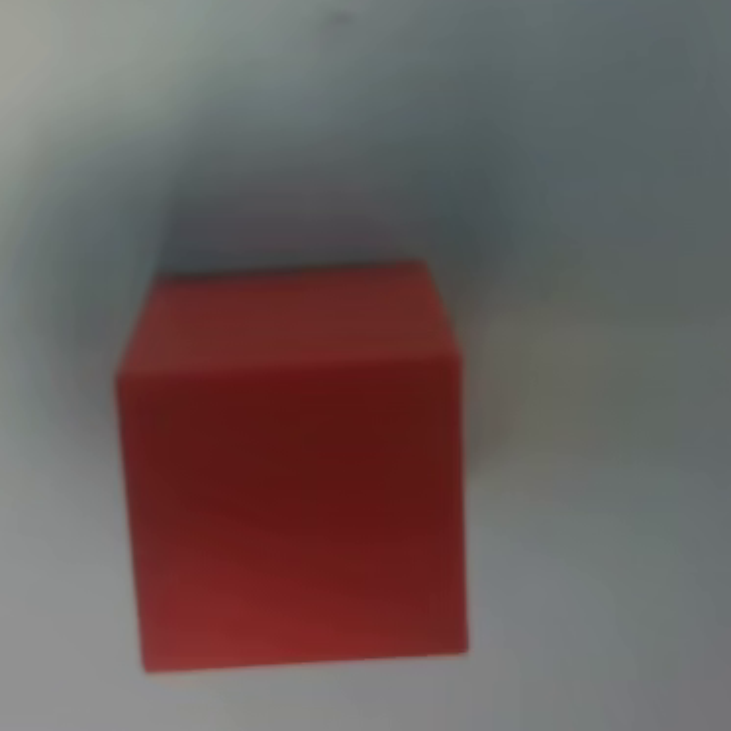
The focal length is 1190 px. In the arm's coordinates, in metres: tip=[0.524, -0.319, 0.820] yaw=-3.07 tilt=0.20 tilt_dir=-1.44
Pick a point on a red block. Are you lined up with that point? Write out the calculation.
Red block: at (291, 400)
Going straight down, the gripper lands at: (324, 503)
Offset right in the picture ≈ -0.004 m
Offset up in the picture ≈ 0.012 m
Picture right, in the arm's axes = (cos(yaw), sin(yaw)) = (cos(-3.07), sin(-3.07)) = (-0.997, -0.072)
Picture up, in the arm's axes = (-sin(yaw), cos(yaw)) = (0.072, -0.997)
Move = offset right × picture right + offset up × picture up = -0.004 × (-0.997, -0.072) + 0.012 × (0.072, -0.997) = (0.005, -0.012) m
Target = tip + move = (0.524, -0.319) + (0.005, -0.012) = (0.529, -0.331) m
Distance to move = √(0.005² + (-0.012)²) = 0.013 m
Lined up (within 0.02 m)? 0.013 < 0.02, so yes
